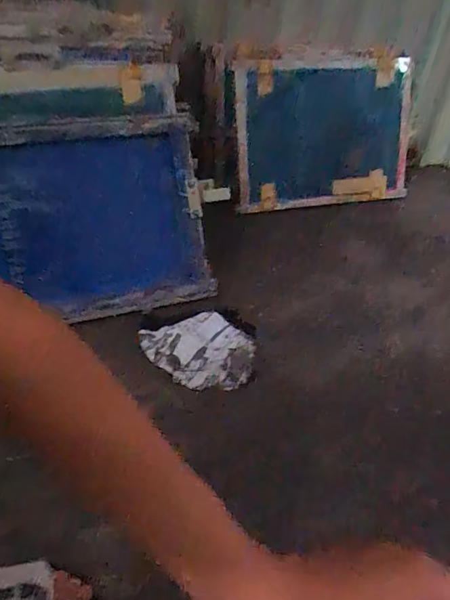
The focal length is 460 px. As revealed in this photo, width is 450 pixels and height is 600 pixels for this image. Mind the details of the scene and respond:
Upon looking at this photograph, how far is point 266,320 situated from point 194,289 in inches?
6.73

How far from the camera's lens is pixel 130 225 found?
0.989 meters

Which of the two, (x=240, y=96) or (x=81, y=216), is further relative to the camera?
(x=240, y=96)

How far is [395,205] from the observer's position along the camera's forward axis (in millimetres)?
1347

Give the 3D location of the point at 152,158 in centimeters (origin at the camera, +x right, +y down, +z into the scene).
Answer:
(-14.9, -29.0, 93.7)

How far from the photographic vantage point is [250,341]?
928 mm

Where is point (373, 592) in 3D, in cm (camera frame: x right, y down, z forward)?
(6.6, 13.0, 20.4)

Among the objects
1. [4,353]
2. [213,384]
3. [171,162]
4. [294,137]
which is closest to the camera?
[4,353]

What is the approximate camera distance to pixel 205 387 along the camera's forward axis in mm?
834

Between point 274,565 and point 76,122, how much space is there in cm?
81.7

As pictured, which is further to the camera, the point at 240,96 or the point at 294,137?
the point at 294,137

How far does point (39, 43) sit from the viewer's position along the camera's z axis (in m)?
0.855

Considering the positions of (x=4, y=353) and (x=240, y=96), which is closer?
(x=4, y=353)

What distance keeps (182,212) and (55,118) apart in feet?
0.978

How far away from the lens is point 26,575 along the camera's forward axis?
1.744ft

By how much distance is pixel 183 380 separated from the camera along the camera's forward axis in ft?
2.745

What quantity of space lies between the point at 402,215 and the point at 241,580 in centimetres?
133.5

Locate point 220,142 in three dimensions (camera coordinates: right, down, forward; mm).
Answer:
(-12, -444, 1292)

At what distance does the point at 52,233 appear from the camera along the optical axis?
0.947 m

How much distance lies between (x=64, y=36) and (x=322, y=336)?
0.764 meters

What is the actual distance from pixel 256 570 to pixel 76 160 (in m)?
0.833

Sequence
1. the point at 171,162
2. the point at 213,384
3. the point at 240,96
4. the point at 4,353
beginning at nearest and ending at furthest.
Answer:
the point at 4,353 < the point at 213,384 < the point at 171,162 < the point at 240,96

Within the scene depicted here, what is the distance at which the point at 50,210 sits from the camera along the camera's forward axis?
913 mm
